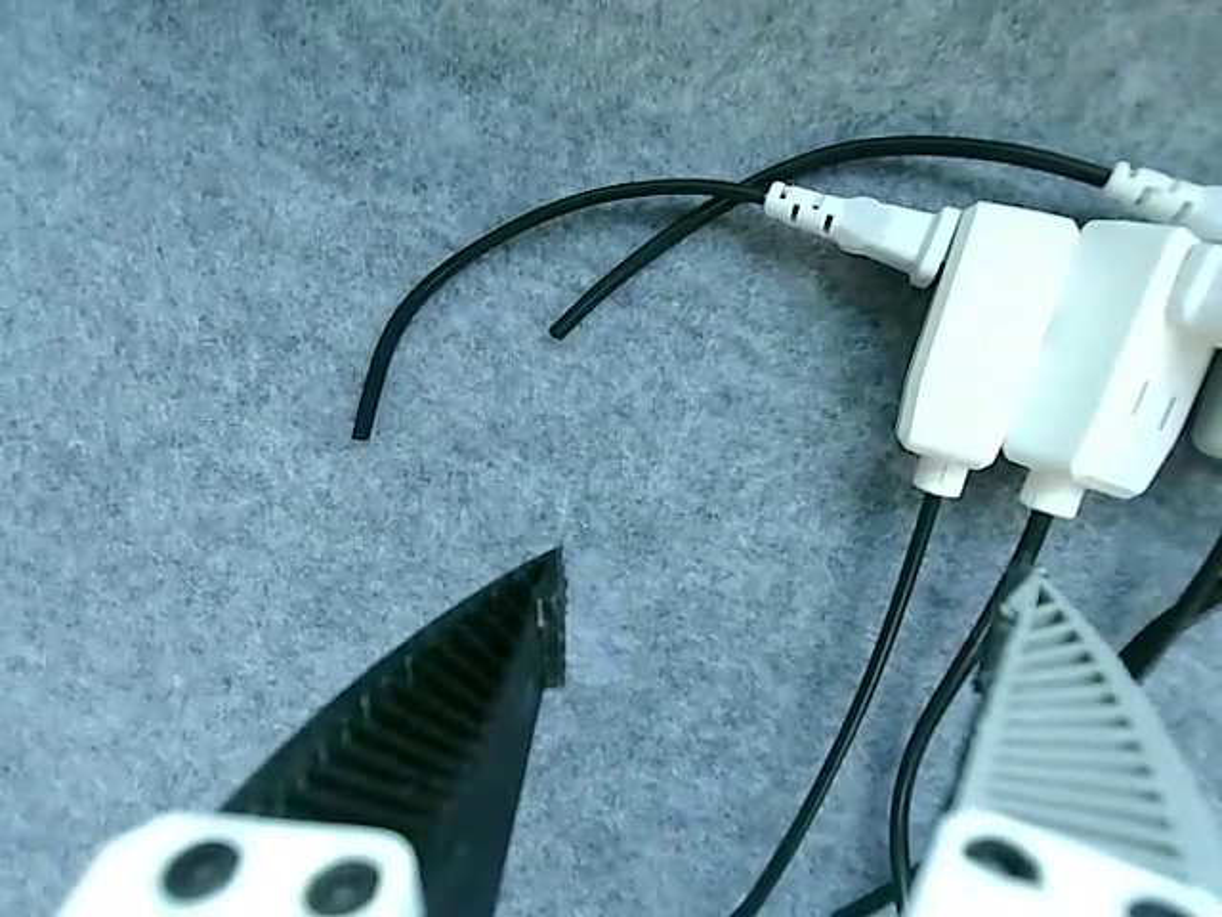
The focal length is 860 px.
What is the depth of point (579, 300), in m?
0.207
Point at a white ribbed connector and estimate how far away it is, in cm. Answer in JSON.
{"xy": [905, 239], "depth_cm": 16.8}
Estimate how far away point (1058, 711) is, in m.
0.095
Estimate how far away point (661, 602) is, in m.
0.211
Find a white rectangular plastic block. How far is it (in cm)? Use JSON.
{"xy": [999, 295], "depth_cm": 16.1}
